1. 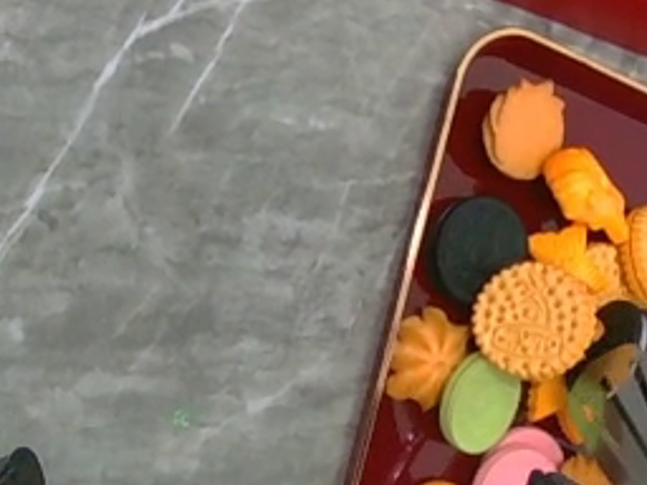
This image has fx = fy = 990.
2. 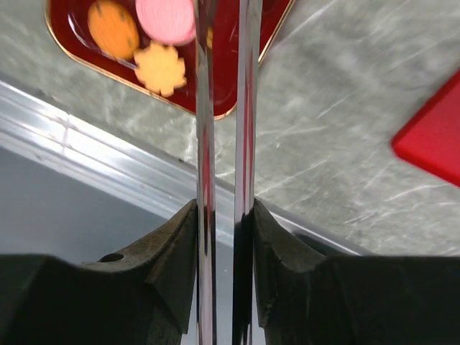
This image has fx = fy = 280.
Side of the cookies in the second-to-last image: right.
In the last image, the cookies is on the left.
